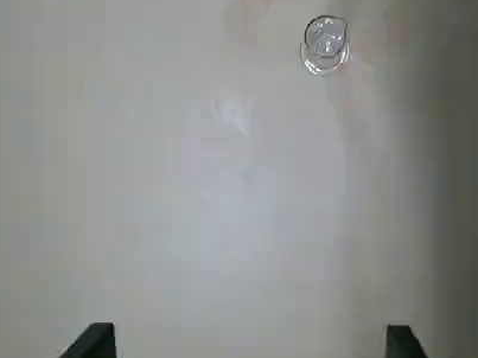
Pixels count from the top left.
### Any idea how wide the cylinder is?
~5.9 cm.

### Looking at this photo, what's the depth of the cylinder?
~56.5 cm.

